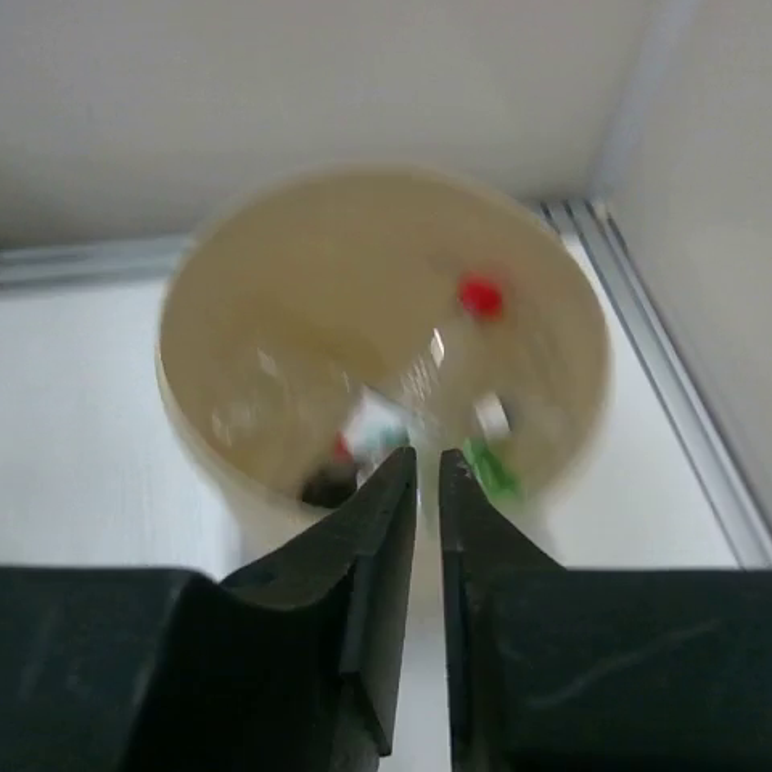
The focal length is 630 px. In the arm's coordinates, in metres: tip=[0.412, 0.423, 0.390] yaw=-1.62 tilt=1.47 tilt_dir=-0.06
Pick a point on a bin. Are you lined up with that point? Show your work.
Bin: pixel (599, 356)
Spot straight below the gripper: (353, 692)
Gap right in the image ≈ 0.108 m
Gap up in the image ≈ 0.138 m
Image right, in the arm's axes = (cos(yaw), sin(yaw)) = (cos(-1.62), sin(-1.62)) = (-0.049, -0.999)
Image up, in the arm's axes = (-sin(yaw), cos(yaw)) = (0.999, -0.049)
Move = gap right × image right + gap up × image up = 0.108 × (-0.049, -0.999) + 0.138 × (0.999, -0.049) = (0.133, -0.115) m
Target = tip + move = (0.412, 0.423) + (0.133, -0.115) = (0.545, 0.308) m
Length of the move = √(0.133² + (-0.115)²) = 0.176 m
Lined up (within 0.02 m)? 0.176 ≥ 0.02, so no
